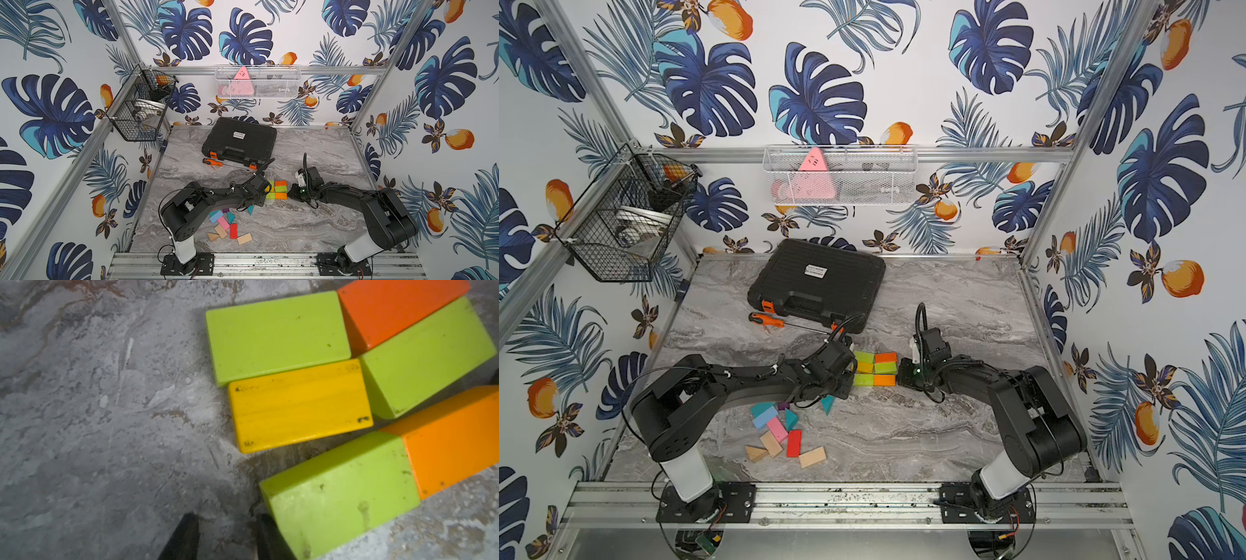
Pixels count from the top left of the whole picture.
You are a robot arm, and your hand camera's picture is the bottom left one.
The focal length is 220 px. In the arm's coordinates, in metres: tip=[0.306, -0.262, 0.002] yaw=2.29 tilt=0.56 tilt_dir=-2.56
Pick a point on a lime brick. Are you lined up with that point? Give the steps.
Lime brick: pixel (341, 495)
Where the gripper would land: (228, 526)
Error right in the picture ≈ 0.041 m
Error up in the picture ≈ 0.017 m
Picture right, in the arm's axes = (cos(yaw), sin(yaw)) = (cos(2.29), sin(2.29)) = (-0.659, 0.752)
Picture up, in the arm's axes = (-sin(yaw), cos(yaw)) = (-0.752, -0.659)
Move = error right × picture right + error up × picture up = 0.041 × (-0.659, 0.752) + 0.017 × (-0.752, -0.659) = (-0.040, 0.020) m
New position = tip + move = (0.306, -0.262) + (-0.040, 0.020) = (0.266, -0.242) m
Length of the move = √((-0.040)² + 0.020²) = 0.045 m
Lined up (within 0.02 m)? 0.045 ≥ 0.02, so no
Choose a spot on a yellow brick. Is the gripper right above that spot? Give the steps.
Yellow brick: pixel (298, 404)
Where the gripper would land: (228, 526)
Error right in the picture ≈ 0.028 m
Error up in the picture ≈ 0.050 m
Picture right, in the arm's axes = (cos(yaw), sin(yaw)) = (cos(2.29), sin(2.29)) = (-0.659, 0.752)
Picture up, in the arm's axes = (-sin(yaw), cos(yaw)) = (-0.752, -0.659)
Move = error right × picture right + error up × picture up = 0.028 × (-0.659, 0.752) + 0.050 × (-0.752, -0.659) = (-0.056, -0.012) m
New position = tip + move = (0.306, -0.262) + (-0.056, -0.012) = (0.250, -0.274) m
Length of the move = √((-0.056)² + (-0.012)²) = 0.057 m
Lined up (within 0.02 m)? 0.057 ≥ 0.02, so no
